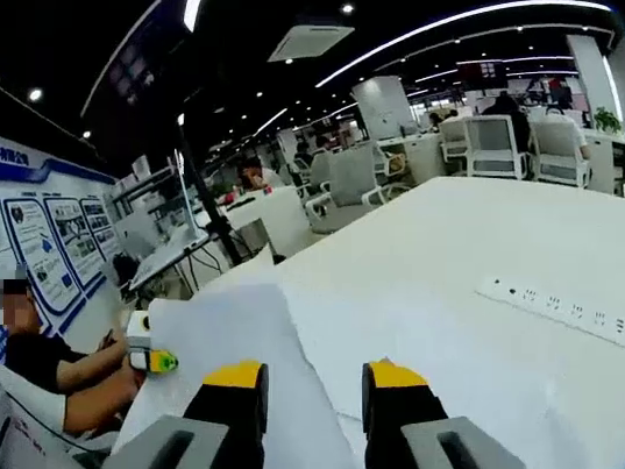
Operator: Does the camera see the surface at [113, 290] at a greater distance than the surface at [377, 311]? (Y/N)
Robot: Y
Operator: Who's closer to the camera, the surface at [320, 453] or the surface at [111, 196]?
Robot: the surface at [320, 453]
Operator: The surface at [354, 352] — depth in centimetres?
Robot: 28.3 cm
